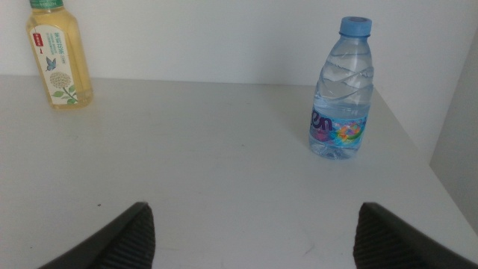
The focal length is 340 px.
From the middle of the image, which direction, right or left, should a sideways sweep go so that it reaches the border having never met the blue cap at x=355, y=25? Left
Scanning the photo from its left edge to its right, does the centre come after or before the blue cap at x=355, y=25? Before
